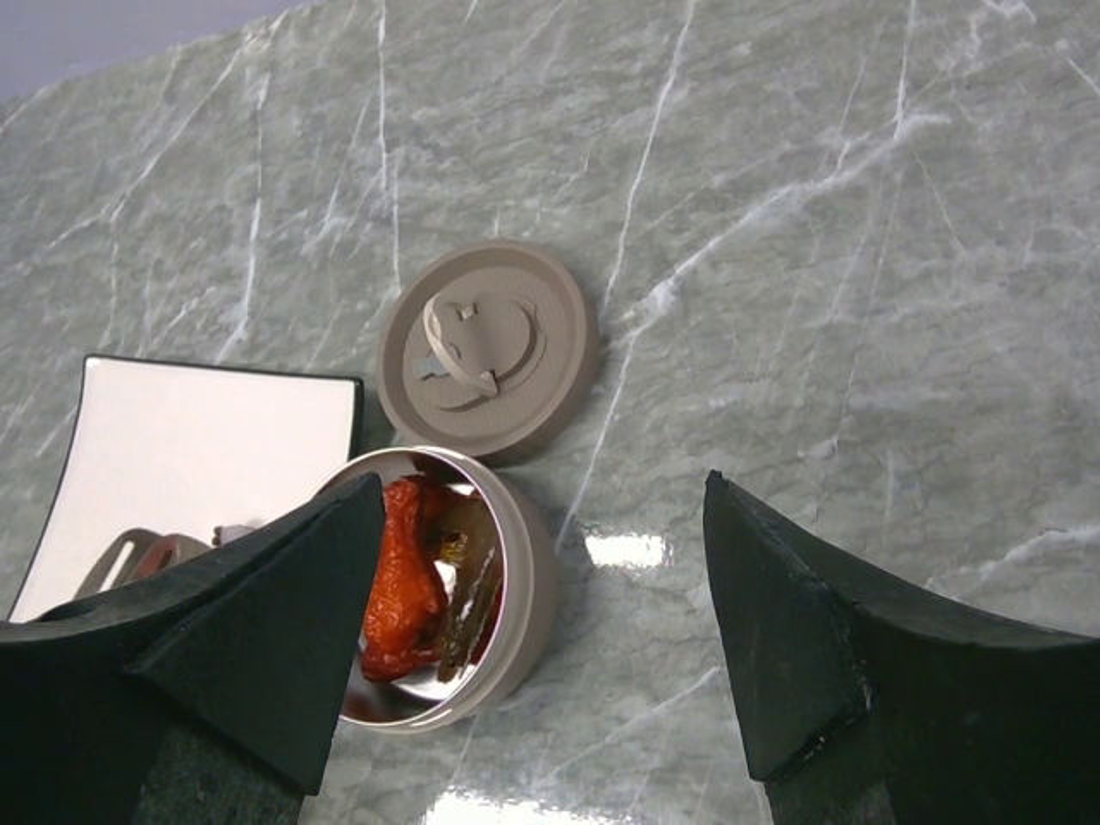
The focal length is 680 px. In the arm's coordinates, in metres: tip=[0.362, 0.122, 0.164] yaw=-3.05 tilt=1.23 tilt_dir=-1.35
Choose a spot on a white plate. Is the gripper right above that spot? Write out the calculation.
White plate: at (189, 451)
Where the gripper would land: (685, 564)
Gap right in the image ≈ -0.275 m
Gap up in the image ≈ 0.070 m
Image right, in the arm's axes = (cos(yaw), sin(yaw)) = (cos(-3.05), sin(-3.05)) = (-0.996, -0.091)
Image up, in the arm's axes = (-sin(yaw), cos(yaw)) = (0.091, -0.996)
Move = gap right × image right + gap up × image up = -0.275 × (-0.996, -0.091) + 0.070 × (0.091, -0.996) = (0.280, -0.045) m
New position = tip + move = (0.362, 0.122) + (0.280, -0.045) = (0.642, 0.077) m
Distance to move = √(0.280² + (-0.045)²) = 0.284 m
Lined up (within 0.02 m)? 0.284 ≥ 0.02, so no
